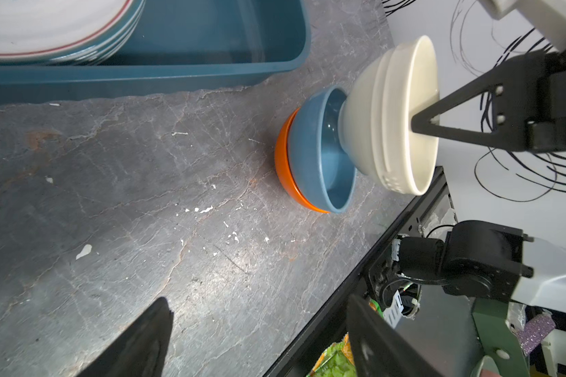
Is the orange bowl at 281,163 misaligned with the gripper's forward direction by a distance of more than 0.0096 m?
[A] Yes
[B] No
A
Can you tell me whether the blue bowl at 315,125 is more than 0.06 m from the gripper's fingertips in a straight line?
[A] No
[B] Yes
B
